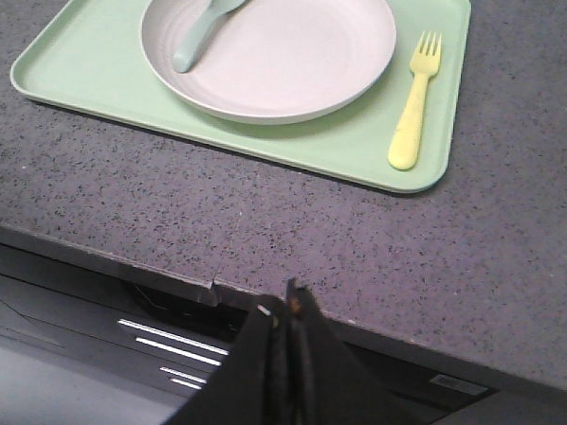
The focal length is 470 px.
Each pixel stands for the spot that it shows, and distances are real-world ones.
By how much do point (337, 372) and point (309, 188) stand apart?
0.284 metres

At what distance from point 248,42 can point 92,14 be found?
0.533 feet

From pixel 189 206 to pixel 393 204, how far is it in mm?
153

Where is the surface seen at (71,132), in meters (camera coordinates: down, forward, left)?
(-0.066, 0.384, 0.175)

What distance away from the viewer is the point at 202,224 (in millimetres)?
339

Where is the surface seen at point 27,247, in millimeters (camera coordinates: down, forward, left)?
(27, 357, 195)

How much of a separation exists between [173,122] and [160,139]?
1.9cm

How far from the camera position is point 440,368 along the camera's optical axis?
0.317 m

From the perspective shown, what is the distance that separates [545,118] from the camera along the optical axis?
398 mm

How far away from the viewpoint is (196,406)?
0.227 ft

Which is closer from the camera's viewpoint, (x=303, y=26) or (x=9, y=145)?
(x=9, y=145)

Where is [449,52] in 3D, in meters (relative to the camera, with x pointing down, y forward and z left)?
(-0.149, 0.436, -0.155)

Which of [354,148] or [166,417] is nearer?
[354,148]

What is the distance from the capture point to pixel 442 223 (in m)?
0.344

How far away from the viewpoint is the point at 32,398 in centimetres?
107.7

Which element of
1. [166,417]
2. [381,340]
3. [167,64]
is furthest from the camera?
[166,417]

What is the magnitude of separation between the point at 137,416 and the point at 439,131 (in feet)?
3.183

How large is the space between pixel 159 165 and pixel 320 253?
146mm

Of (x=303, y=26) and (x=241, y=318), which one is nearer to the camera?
(x=241, y=318)

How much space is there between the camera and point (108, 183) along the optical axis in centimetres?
35.8

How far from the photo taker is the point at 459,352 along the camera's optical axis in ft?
0.971

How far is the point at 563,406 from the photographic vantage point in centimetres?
30.2

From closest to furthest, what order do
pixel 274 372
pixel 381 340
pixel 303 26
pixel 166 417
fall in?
pixel 274 372
pixel 381 340
pixel 303 26
pixel 166 417
